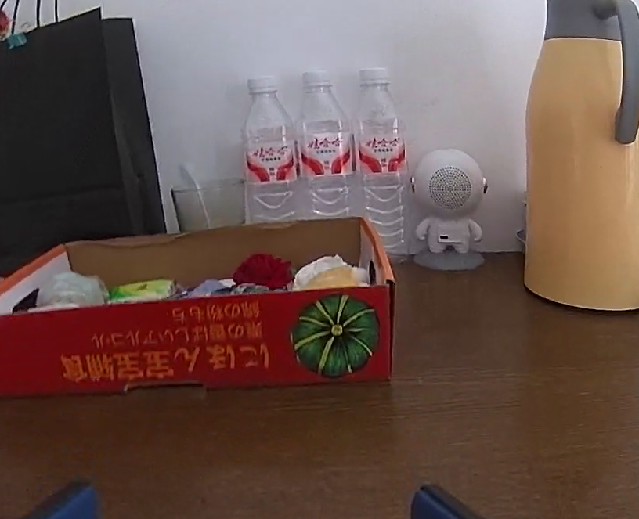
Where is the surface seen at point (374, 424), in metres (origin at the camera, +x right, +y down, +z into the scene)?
(0.035, 0.099, 0.344)

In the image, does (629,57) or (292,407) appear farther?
(629,57)

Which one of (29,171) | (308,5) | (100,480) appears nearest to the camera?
(100,480)

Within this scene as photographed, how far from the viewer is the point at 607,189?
0.472m

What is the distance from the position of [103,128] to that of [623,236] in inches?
20.52

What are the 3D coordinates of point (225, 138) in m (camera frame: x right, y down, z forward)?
(-0.111, -0.149, 0.697)

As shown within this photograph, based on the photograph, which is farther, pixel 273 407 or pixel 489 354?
pixel 489 354

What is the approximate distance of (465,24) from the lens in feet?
2.140

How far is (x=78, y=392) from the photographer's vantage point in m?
0.395

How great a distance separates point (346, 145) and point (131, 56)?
0.889ft

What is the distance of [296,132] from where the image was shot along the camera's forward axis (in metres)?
0.657

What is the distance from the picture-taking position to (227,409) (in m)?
0.369

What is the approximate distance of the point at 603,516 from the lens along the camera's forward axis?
0.243m

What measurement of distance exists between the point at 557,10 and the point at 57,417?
551mm

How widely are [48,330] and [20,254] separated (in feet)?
0.966

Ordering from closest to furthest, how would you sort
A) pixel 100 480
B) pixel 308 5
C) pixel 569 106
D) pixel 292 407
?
pixel 100 480 → pixel 292 407 → pixel 569 106 → pixel 308 5

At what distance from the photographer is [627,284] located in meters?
0.487

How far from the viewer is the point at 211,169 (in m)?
0.708

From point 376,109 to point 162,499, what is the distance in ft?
1.618

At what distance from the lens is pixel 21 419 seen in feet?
1.208

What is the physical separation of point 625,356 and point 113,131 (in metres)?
0.527

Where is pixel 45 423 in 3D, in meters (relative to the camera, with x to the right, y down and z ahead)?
(-0.189, 0.110, 0.360)

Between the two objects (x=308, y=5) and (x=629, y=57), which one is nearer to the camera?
(x=629, y=57)
